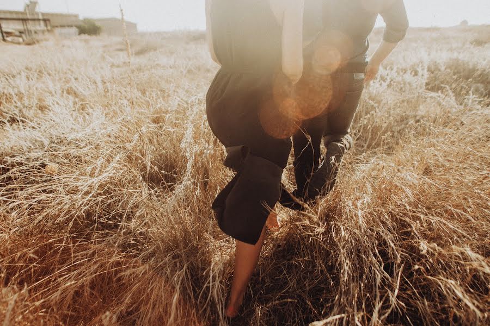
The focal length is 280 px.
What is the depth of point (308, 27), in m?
1.085
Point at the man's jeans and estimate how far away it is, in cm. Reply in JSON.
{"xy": [331, 135], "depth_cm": 158.7}
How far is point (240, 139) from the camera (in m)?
1.087
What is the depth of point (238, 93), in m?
1.019
